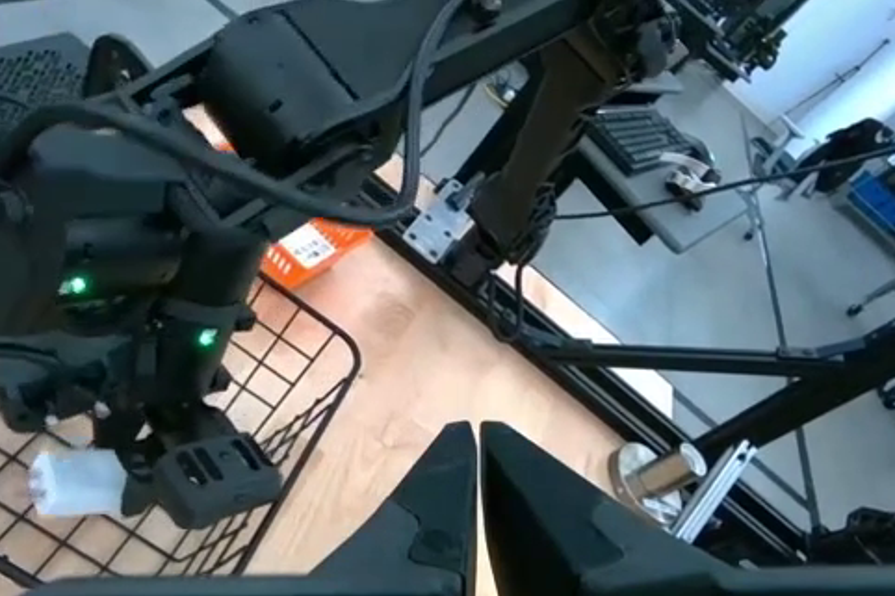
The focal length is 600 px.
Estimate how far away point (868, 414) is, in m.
3.968
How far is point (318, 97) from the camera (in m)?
0.229
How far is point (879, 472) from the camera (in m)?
3.491
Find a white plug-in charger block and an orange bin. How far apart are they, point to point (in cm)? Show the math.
White plug-in charger block: at (75, 476), depth ≈ 30.7 cm
Orange bin: at (298, 257), depth ≈ 53.1 cm
Gap across the image ≈ 15.8 cm
Depth gap = 53.1 - 30.7 = 22.4 cm
Total distance = √(gap across the image² + depth gap²) = √(15.8² + 22.4²) = 27.4 cm
